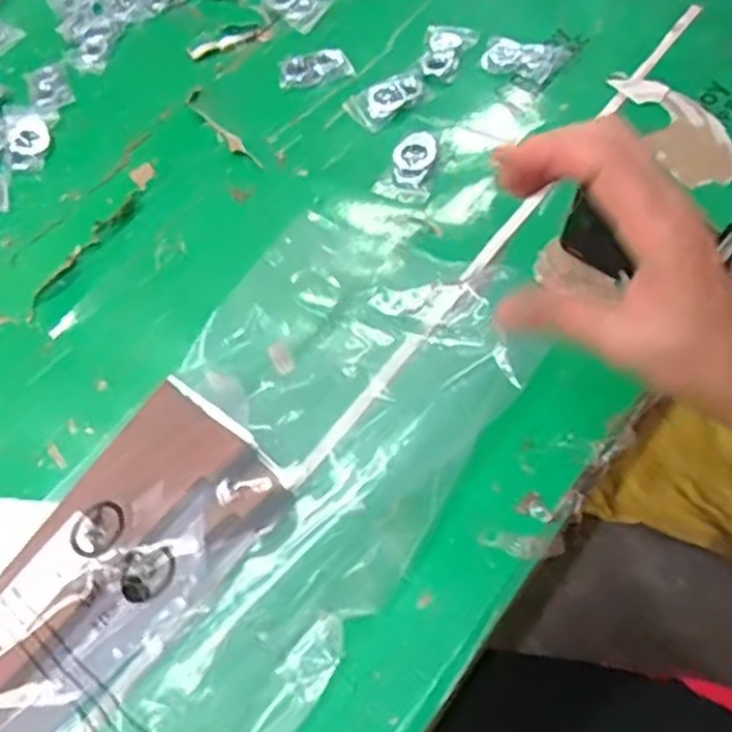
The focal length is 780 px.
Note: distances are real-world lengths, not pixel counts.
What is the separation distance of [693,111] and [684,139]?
24 millimetres

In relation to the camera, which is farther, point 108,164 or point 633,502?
point 633,502

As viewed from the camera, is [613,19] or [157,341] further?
[613,19]

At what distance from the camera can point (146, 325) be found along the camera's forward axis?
23.20 inches

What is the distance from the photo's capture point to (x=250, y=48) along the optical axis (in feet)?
2.394

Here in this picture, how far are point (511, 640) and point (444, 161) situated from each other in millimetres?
744

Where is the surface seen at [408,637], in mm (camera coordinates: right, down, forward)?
(25, 159, 456)

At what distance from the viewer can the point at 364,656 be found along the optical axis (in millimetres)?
454

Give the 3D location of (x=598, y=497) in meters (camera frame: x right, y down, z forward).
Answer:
(0.311, 0.176, 1.038)

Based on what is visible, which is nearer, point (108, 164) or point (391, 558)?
point (391, 558)

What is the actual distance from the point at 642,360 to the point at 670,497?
68.8cm

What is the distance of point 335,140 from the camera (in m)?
0.661

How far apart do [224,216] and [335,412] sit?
199 millimetres

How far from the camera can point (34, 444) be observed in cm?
54.7

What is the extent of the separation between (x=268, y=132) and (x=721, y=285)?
1.458 ft

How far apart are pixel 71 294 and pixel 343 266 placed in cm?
21.7

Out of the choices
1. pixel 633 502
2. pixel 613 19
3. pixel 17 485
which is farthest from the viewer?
pixel 633 502

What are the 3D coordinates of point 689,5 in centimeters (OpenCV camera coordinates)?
(28.1, -31.3, 67.2)

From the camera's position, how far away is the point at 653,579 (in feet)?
3.408

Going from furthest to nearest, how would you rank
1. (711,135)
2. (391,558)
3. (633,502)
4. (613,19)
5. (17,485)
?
1. (633,502)
2. (613,19)
3. (711,135)
4. (17,485)
5. (391,558)

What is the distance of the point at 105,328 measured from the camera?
590 mm

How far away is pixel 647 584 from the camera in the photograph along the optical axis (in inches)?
41.04

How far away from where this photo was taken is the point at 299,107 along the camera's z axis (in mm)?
685
